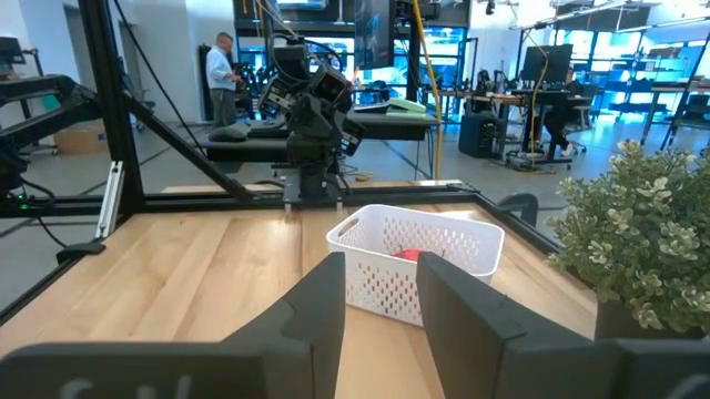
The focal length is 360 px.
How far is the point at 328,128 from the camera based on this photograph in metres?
0.525

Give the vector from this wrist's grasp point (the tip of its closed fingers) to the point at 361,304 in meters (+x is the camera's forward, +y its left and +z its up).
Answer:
(0.317, 0.000, -0.102)

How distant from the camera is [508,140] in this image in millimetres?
4560

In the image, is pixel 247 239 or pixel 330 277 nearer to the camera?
pixel 330 277

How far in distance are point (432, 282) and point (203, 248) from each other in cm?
55.5

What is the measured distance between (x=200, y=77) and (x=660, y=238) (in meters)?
5.583

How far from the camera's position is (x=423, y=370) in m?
0.344

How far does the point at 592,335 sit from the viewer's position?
393 mm

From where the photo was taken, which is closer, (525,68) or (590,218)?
(590,218)

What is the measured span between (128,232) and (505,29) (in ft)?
15.908

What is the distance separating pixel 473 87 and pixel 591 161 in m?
1.638

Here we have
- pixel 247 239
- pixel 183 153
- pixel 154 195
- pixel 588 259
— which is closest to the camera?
pixel 588 259

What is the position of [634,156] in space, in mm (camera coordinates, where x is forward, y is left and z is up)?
(310, -246, 40)

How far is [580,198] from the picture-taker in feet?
1.080

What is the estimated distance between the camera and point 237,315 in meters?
0.420

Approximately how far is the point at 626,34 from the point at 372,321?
17.510ft

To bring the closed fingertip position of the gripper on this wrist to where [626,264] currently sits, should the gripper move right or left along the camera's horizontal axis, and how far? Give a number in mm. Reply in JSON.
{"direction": "right", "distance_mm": 206}

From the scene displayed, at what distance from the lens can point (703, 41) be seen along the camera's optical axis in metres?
3.759

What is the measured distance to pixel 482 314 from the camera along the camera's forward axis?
6.7 centimetres

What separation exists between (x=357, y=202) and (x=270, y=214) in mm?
187

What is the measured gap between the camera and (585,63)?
14.104 feet

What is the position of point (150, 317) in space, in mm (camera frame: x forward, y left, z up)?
(413, 233, -134)

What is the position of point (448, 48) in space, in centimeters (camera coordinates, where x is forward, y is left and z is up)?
(449.3, -121.7, 193.6)

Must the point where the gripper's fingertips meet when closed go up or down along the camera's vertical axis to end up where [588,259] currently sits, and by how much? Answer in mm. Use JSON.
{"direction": "down", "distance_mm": 29}

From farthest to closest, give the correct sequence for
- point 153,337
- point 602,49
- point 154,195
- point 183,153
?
point 602,49 > point 154,195 > point 183,153 > point 153,337

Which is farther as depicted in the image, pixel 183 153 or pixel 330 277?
pixel 183 153

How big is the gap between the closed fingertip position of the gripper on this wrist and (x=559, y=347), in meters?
0.065
